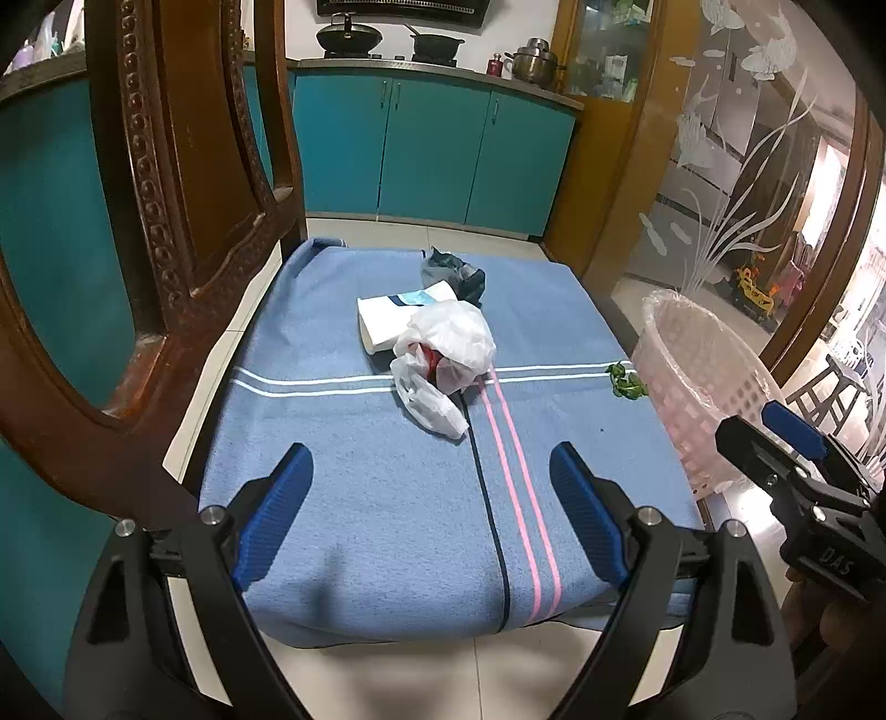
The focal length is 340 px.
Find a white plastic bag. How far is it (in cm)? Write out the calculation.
Position in the image: (453, 328)
Edges: (417, 421), (464, 301)
Size in the image = √((464 - 417)² + (421 - 301)²) = 129 px
True size ≈ 9.9 cm
Depth = focal length × true size / size in the image = 340 × 9.9 / 129 = 26.1 cm
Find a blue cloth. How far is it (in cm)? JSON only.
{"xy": [389, 551], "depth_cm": 17.9}
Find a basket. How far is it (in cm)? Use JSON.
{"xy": [702, 376], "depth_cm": 40.1}
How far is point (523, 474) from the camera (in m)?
0.23
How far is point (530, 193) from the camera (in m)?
1.43
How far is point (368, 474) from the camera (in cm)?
21.4
